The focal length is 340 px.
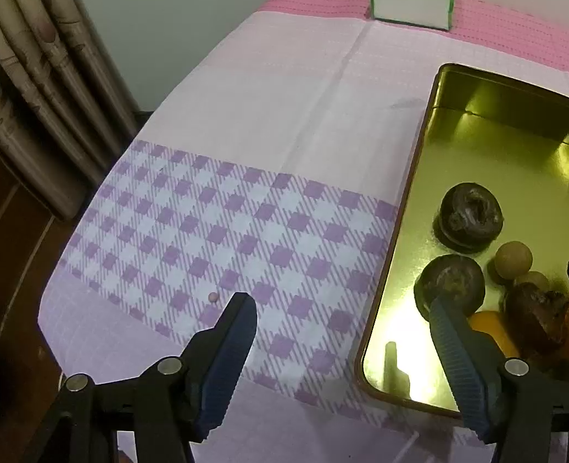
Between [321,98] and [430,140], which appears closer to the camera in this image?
[430,140]

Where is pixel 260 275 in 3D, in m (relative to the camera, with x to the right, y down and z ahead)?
(-0.016, 0.027, 0.210)

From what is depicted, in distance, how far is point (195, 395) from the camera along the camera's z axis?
0.239 ft

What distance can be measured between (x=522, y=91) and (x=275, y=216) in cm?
21.0

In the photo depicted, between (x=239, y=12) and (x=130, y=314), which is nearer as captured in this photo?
(x=130, y=314)

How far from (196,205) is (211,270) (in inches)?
2.13

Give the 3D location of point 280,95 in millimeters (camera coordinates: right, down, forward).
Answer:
(-6, -122, 287)

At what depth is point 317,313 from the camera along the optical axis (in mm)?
192

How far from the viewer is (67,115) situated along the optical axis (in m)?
0.774

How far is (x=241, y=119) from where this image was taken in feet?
0.918

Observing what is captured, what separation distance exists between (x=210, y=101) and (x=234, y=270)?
0.573ft

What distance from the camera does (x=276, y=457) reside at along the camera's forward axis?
0.159m

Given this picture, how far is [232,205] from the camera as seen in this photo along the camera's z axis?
0.782ft

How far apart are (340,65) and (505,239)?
220 mm

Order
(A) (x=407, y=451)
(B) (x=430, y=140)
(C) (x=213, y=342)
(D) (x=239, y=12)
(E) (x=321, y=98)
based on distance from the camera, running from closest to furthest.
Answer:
(C) (x=213, y=342) < (A) (x=407, y=451) < (B) (x=430, y=140) < (E) (x=321, y=98) < (D) (x=239, y=12)

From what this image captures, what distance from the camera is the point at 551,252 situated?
0.174 metres

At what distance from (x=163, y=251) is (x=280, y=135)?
0.127 metres

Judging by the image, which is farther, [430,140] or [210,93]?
[210,93]

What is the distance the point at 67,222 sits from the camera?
3.235ft

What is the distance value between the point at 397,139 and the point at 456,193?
0.075m

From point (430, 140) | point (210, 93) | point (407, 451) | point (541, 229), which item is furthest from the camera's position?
point (210, 93)

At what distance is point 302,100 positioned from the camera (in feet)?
0.912

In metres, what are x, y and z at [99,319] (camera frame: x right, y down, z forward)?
(-0.139, 0.065, 0.217)
